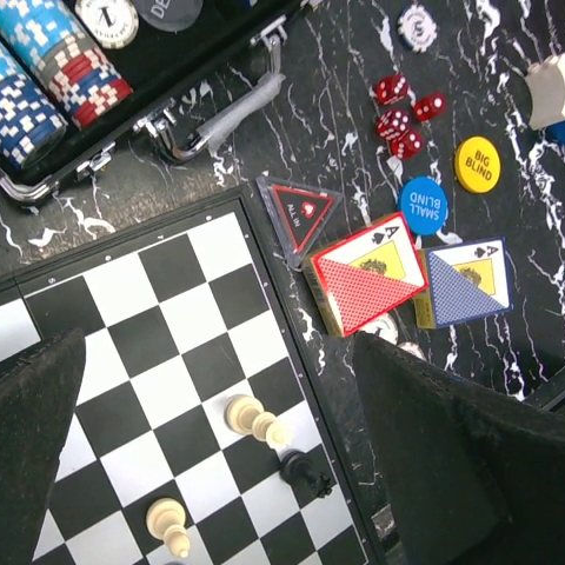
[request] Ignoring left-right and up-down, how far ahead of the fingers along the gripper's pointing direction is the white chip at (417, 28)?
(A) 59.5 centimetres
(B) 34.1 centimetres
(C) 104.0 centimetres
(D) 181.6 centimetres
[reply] (B) 34.1 centimetres
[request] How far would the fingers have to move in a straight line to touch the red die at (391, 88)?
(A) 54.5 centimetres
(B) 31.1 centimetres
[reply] (B) 31.1 centimetres
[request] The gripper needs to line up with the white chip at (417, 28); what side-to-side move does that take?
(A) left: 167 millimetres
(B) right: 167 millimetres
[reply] (B) right: 167 millimetres
